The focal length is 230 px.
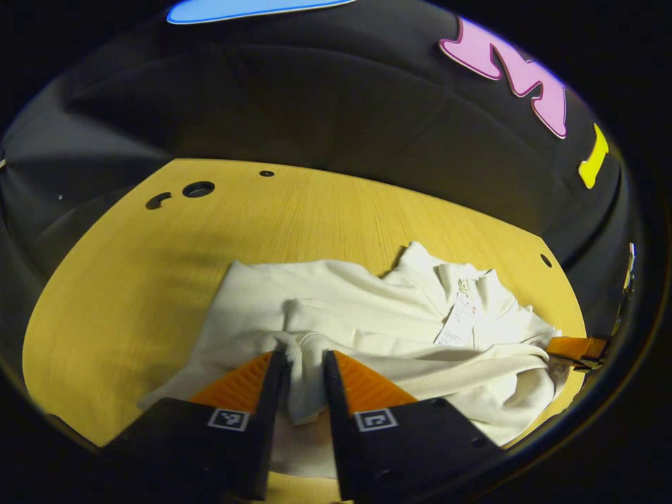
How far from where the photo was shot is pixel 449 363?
0.153 m

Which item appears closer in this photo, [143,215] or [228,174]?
[143,215]

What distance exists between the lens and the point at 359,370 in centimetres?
10.3

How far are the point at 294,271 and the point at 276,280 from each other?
21 millimetres

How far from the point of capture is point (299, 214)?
29.5 cm

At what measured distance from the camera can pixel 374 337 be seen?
0.571 ft

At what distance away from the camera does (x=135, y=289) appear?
151 mm

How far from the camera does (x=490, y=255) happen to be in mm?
346

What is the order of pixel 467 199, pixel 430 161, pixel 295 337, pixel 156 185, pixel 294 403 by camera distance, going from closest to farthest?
pixel 294 403, pixel 295 337, pixel 156 185, pixel 430 161, pixel 467 199

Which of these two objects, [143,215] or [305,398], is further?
[143,215]

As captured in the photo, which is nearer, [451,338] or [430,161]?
[451,338]

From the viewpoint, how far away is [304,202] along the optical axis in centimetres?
32.0

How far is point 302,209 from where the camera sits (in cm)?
30.6

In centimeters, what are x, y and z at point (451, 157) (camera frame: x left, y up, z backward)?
(-22.1, 19.6, -34.4)

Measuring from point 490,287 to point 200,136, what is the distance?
54.9 cm

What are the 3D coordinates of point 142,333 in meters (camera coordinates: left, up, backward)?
(0.162, -0.080, -0.125)

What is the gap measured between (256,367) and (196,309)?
0.103m

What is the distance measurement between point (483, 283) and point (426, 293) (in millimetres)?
107

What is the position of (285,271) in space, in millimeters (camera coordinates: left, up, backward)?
(47, -20, -205)

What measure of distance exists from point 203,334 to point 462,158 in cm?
47.9

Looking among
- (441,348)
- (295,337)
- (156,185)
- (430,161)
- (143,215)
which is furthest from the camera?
(430,161)

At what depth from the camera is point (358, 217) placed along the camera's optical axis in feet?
1.055
